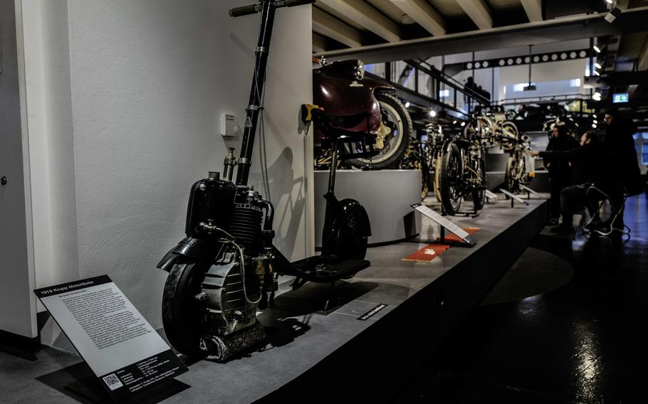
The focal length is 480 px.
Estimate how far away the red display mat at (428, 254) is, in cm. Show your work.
Endpoints: (403, 259), (449, 246)
True size ≈ 37.8 cm
Size in the image = √((449 - 403)² + (259 - 246)²) = 48 px
Depth = focal length · true size / size in the image = 480 · 37.8 / 48 = 378.0 cm
